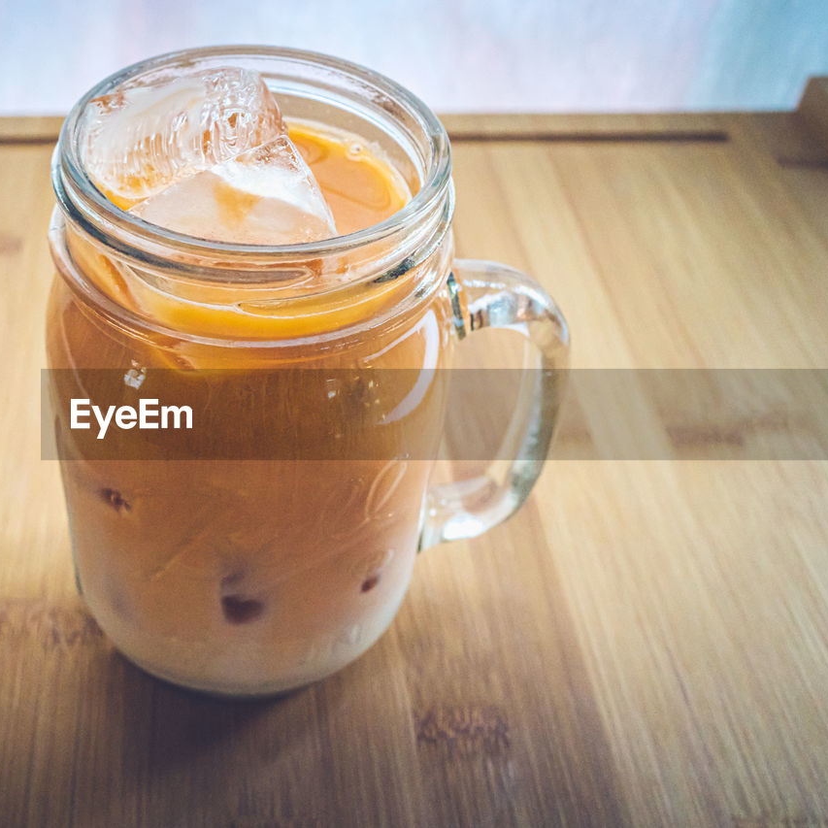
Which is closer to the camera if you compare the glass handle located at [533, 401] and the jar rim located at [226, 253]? It looks like the jar rim is nearer.
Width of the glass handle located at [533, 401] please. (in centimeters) Something like 2.7 cm.
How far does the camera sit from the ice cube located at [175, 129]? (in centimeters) It's roughly 26.1 cm from the lens.
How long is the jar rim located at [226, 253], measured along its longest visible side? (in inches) Somewhere around 2.8 in.
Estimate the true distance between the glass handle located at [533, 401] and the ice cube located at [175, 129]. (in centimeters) Roughly 10.3 cm in a straight line.
